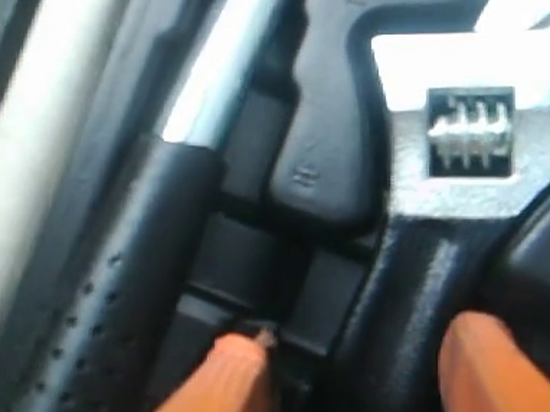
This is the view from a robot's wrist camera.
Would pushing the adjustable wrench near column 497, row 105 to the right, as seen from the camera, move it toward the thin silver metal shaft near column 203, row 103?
No
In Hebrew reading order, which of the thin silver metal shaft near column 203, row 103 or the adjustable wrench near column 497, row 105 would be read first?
The adjustable wrench
